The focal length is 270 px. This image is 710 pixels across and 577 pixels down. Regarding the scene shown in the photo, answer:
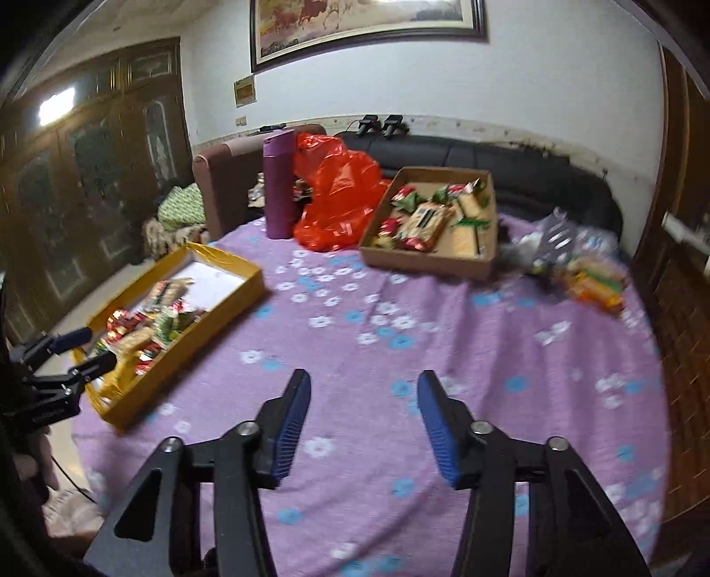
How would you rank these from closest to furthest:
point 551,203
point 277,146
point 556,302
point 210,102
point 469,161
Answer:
point 556,302 → point 277,146 → point 551,203 → point 469,161 → point 210,102

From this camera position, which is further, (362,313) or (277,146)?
(277,146)

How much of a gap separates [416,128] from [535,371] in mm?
1667

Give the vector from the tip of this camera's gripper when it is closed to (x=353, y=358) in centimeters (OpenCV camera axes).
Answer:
(-1.1, 2.3, 17.1)

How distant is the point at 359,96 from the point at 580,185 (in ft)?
4.804

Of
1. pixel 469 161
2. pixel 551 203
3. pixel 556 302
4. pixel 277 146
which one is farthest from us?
pixel 469 161

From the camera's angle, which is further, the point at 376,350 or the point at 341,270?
the point at 341,270

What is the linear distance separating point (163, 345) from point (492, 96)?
5.831ft

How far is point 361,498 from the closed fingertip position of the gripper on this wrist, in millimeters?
133

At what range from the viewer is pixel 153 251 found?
1.928 metres

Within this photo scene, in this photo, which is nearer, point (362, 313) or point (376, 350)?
point (376, 350)

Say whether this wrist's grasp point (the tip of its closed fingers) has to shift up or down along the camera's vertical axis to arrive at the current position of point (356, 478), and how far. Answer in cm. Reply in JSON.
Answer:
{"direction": "down", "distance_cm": 11.0}

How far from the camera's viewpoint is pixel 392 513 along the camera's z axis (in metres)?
0.171

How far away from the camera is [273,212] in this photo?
19.73 inches

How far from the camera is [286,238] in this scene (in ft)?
1.742

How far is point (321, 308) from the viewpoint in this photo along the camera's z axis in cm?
36.7

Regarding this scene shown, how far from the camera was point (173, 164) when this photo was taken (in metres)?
2.307

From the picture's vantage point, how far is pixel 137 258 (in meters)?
2.294

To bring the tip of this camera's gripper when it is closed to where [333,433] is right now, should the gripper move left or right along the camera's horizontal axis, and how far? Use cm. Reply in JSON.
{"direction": "left", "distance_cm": 2.8}

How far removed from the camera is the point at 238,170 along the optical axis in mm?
1260

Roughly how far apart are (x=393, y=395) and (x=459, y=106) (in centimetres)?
166.4

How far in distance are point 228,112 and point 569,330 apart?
3052mm

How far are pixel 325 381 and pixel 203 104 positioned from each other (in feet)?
11.062

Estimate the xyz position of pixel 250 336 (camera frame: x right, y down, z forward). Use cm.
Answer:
(-14.4, 4.0, 33.0)

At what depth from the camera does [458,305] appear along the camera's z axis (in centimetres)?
34.3

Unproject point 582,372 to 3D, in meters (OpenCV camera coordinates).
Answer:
(0.269, 0.081, 0.245)

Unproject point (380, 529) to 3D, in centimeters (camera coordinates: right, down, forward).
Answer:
(1.4, 17.5, 16.1)
